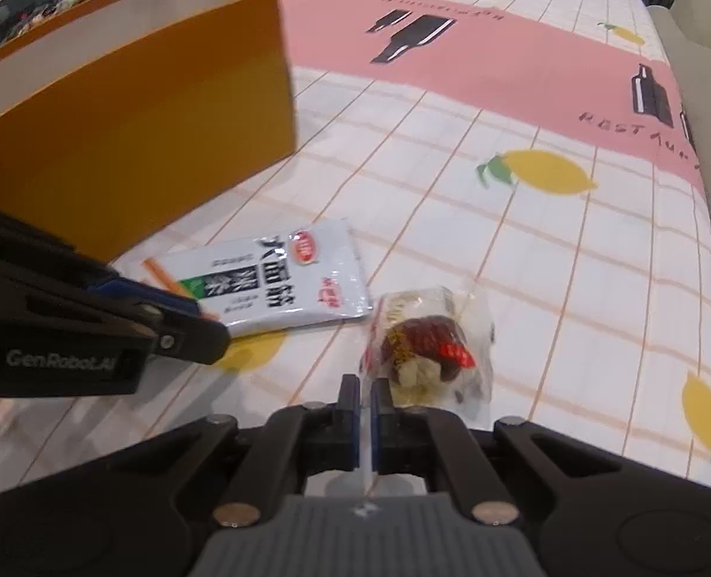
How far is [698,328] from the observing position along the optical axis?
0.615 ft

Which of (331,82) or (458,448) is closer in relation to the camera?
(458,448)

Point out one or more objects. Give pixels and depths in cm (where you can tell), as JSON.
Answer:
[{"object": "date snack", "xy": [429, 350]}, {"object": "white spicy-strip packet", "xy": [279, 277], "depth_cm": 21.2}]

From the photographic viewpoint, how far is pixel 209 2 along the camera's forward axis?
262mm

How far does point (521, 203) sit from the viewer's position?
250 mm

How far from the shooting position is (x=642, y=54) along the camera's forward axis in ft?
1.383

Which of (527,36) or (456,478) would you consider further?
(527,36)

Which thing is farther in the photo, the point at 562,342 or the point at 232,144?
the point at 232,144

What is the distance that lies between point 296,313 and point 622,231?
0.650 feet

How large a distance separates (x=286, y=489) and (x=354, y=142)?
264mm

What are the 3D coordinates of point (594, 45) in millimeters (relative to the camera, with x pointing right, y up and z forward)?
(291, 298, 421)

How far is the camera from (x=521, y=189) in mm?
258

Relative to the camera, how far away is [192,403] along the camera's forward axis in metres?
0.184

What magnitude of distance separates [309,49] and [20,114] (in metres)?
0.324

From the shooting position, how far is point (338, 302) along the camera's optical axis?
0.206 metres

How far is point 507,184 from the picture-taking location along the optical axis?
0.262 meters

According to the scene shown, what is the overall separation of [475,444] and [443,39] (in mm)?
450

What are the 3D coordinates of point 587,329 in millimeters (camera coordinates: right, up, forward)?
(113, -20, 195)
